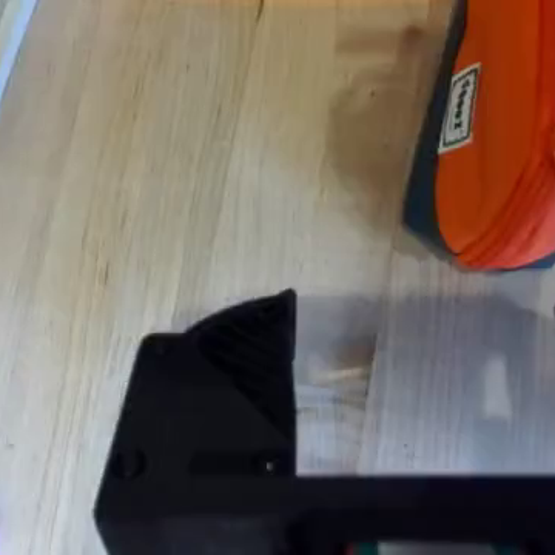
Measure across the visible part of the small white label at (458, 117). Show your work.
Actual size ≈ 3.7 cm
Endpoints: (454, 149), (465, 68)
Size in pixels = sqrt((465 - 454)^2 + (149 - 68)^2) = 82 px
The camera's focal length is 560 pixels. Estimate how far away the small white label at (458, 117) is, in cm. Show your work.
Depth = focal length * actual size / size in pixels = 560 * 3.7 / 82 = 25.3 cm
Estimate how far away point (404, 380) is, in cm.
28.0
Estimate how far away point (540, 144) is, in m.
0.20
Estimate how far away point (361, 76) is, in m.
0.30
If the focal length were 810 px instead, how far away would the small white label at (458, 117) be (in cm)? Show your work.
Depth = focal length * actual size / size in pixels = 810 * 3.7 / 82 = 36.5 cm
